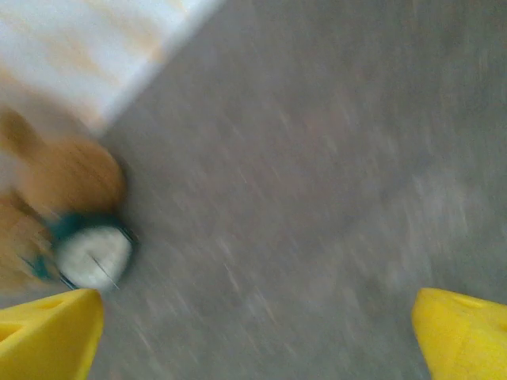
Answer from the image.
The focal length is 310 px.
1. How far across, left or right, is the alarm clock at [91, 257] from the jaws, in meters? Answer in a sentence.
The lateral move that lines the hand up with the alarm clock at [91, 257] is 0.190 m to the left.
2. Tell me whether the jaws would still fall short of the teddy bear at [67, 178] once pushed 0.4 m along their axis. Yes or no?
No.
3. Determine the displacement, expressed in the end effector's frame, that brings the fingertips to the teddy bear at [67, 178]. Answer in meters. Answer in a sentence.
The TCP reaches the teddy bear at [67, 178] after a tool-frame translation of 0.218 m to the left, 0.073 m down and 0.254 m forward.
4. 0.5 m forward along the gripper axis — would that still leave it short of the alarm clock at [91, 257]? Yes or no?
No.
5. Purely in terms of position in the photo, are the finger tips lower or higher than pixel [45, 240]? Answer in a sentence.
The finger tips are lower in the photo.
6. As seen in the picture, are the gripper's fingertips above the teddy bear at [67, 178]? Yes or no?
No.
